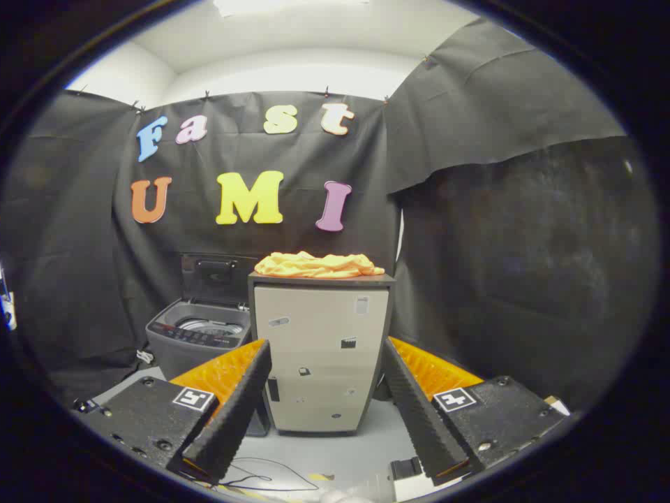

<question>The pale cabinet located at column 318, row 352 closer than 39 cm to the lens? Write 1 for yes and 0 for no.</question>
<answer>0</answer>
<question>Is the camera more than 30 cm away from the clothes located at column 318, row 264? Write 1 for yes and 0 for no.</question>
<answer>1</answer>
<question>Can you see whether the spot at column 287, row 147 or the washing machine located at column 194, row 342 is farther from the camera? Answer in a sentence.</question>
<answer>My answer is the spot at column 287, row 147.</answer>
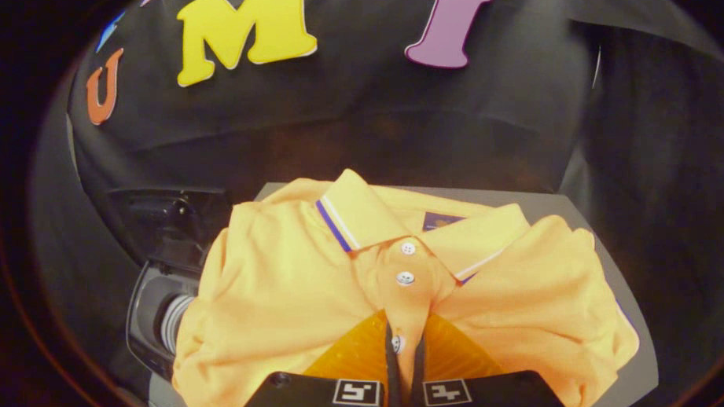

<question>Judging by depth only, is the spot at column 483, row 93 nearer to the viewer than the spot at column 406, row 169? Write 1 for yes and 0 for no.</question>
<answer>1</answer>
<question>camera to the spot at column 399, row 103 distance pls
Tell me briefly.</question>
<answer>50.8 cm or so.</answer>
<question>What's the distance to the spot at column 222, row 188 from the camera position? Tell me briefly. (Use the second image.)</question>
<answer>Estimated at 66.6 cm.</answer>
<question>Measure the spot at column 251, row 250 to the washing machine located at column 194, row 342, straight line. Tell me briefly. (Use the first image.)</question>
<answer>Estimated: 67.0 cm.</answer>
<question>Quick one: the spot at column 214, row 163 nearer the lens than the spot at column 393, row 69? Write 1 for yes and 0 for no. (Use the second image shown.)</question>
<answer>0</answer>
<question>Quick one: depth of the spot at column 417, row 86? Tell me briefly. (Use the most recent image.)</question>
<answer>Depth: 47.9 cm.</answer>
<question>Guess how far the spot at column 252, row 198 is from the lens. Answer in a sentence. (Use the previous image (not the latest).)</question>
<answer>The depth is 108.1 cm.</answer>
